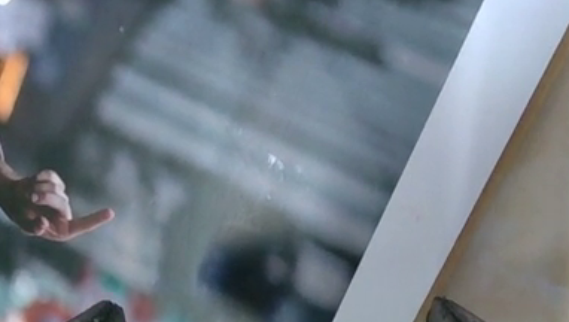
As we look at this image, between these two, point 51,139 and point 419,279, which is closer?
point 419,279

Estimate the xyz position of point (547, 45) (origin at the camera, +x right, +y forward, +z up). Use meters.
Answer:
(0.054, 0.133, 0.023)

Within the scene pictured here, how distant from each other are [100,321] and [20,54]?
87 mm

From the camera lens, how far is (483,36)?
137 mm

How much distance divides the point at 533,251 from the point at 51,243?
0.421 ft

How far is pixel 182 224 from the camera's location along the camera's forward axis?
0.167 m

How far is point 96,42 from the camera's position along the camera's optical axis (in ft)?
0.553

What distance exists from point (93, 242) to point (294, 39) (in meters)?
0.079

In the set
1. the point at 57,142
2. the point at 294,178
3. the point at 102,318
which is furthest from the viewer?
the point at 57,142

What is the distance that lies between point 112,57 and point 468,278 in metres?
0.103

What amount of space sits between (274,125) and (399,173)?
32mm

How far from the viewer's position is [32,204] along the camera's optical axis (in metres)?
0.183

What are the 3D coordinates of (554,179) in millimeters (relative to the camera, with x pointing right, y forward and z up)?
(57, 135, -4)

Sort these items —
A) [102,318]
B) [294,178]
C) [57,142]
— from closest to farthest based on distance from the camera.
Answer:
[102,318]
[294,178]
[57,142]

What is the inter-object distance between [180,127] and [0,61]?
58 millimetres

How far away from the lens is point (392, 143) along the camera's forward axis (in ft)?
0.479

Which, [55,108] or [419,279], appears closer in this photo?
[419,279]

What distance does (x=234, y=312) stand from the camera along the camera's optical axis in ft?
0.541

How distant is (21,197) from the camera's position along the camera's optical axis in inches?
7.23

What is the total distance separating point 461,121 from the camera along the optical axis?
141mm

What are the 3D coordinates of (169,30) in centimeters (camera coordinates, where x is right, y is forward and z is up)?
(-2.8, 16.1, 3.1)

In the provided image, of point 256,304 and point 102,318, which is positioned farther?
point 256,304

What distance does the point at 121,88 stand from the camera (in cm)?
16.8
